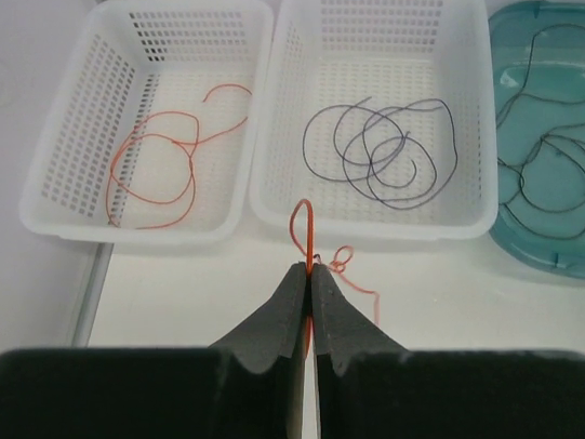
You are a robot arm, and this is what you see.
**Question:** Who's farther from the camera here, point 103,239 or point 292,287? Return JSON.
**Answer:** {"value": "point 103,239"}

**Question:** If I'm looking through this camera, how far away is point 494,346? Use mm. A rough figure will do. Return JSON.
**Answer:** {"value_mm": 476}

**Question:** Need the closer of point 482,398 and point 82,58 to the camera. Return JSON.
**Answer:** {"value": "point 482,398"}

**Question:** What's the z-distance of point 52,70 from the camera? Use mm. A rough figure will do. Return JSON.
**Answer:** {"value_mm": 545}

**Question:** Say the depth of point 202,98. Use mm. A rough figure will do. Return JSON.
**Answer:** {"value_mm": 650}

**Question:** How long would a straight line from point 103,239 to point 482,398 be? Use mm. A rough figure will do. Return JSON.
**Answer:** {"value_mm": 496}

